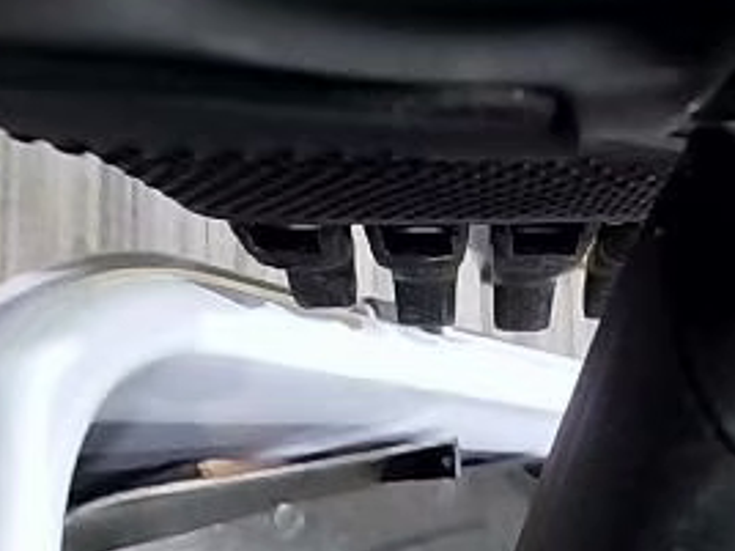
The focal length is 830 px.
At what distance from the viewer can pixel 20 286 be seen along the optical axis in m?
0.21

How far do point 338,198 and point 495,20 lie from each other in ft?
0.14

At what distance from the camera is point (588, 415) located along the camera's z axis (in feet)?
0.22

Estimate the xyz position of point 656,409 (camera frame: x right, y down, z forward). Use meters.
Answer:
(0.022, 0.010, 0.060)

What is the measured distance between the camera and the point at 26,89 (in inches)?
2.82

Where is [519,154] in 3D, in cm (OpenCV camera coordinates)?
(1.4, -1.0, 7.4)

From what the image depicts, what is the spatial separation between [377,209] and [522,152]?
0.03 metres

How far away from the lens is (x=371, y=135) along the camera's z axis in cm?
7.3

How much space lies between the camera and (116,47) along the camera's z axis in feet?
0.22

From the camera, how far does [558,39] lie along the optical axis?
0.06m

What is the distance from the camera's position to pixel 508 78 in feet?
0.21

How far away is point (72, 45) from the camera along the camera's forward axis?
6.6 centimetres

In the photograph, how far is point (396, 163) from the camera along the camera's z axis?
86mm

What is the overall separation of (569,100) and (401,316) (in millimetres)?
108

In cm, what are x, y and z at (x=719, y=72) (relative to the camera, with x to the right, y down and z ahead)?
(2.6, -1.5, 6.0)
